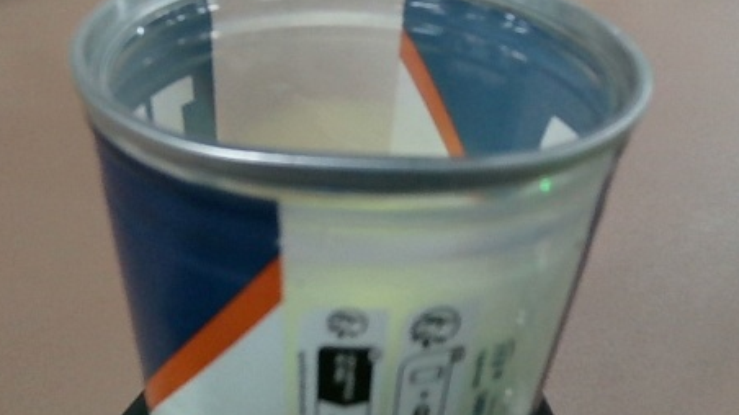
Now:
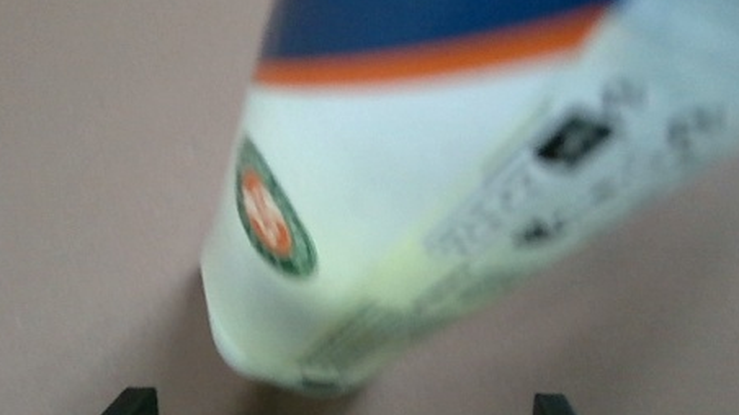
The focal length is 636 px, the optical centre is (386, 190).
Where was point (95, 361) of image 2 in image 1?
out of view
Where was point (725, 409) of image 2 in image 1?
out of view
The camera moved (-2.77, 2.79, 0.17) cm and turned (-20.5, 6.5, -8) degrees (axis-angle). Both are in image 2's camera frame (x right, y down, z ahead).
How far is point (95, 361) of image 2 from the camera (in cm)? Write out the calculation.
Same point in image 1: out of view, so can't triangulate
Depth: about 20.3 cm
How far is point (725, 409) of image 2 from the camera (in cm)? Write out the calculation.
Same point in image 1: out of view, so can't triangulate
Depth: about 27.5 cm
